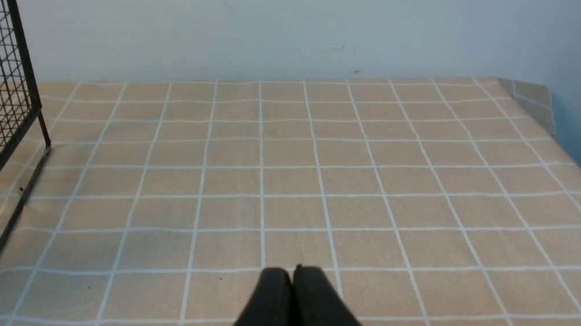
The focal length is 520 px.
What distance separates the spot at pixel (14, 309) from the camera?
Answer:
32.8cm
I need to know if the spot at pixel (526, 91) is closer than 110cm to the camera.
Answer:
yes
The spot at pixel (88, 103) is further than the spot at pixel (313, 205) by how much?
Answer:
11.1cm
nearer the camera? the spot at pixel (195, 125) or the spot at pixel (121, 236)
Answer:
the spot at pixel (121, 236)
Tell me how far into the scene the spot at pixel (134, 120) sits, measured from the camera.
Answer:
51.7cm
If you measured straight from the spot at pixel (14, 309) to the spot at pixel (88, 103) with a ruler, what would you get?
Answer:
26.5cm
